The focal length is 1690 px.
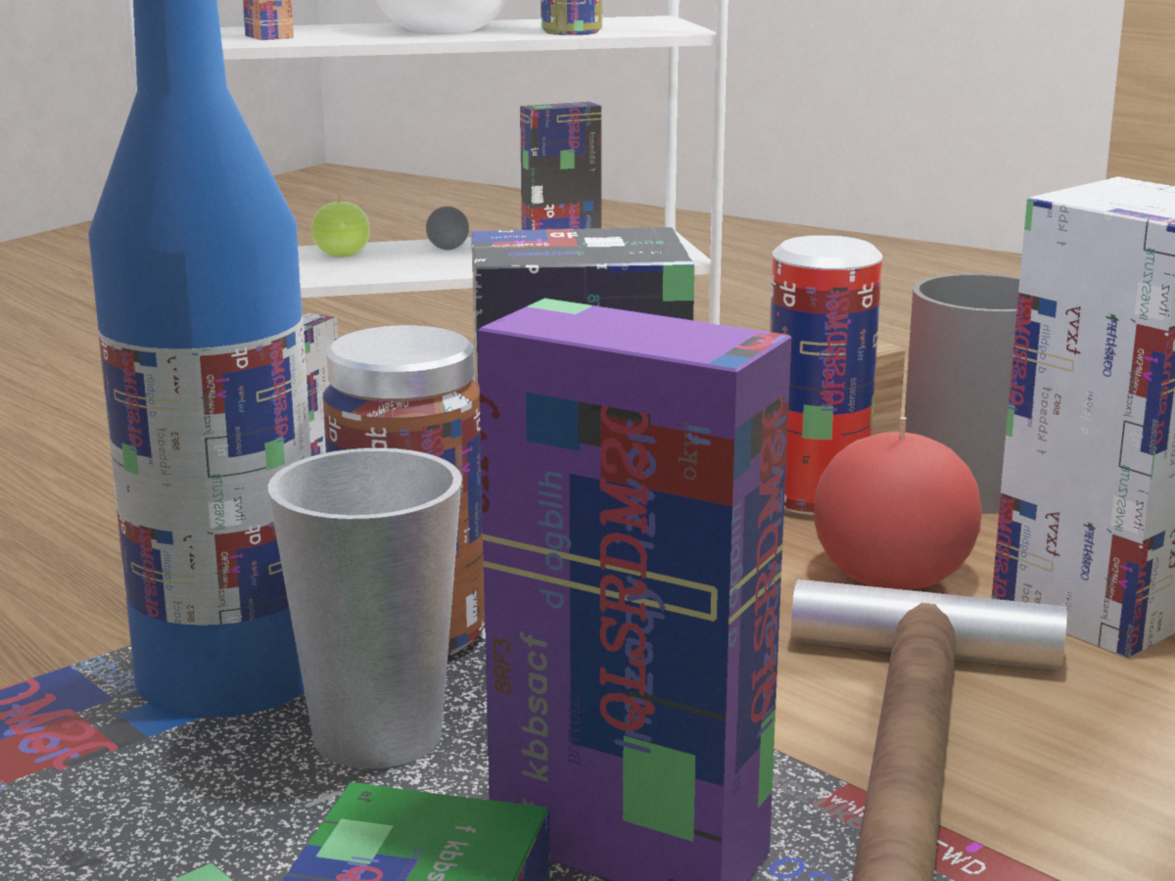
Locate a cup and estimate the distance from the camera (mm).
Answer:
[370,596], 593 mm

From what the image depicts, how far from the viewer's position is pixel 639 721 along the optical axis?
0.532 m

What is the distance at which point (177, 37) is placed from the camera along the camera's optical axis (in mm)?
595

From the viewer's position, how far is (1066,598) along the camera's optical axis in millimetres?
722

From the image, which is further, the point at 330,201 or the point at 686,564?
the point at 330,201

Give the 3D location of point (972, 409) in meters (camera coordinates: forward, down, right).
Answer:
(0.836, -0.015, 0.190)

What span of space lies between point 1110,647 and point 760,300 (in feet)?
10.613

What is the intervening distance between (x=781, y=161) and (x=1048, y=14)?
820mm

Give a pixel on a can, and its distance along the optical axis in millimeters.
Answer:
[825, 351], 813 millimeters

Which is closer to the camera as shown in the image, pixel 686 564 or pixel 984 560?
pixel 686 564

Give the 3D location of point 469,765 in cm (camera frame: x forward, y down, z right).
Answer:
(62.7, 12.0, -4.4)

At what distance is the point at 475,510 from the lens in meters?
0.694

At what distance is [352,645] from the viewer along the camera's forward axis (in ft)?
1.975

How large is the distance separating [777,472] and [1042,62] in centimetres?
390.9

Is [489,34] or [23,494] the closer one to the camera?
[489,34]

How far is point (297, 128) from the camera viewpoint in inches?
210.57

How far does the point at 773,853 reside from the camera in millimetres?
574

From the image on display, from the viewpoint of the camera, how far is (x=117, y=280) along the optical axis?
60.8 centimetres

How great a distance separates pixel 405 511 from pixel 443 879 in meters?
0.133
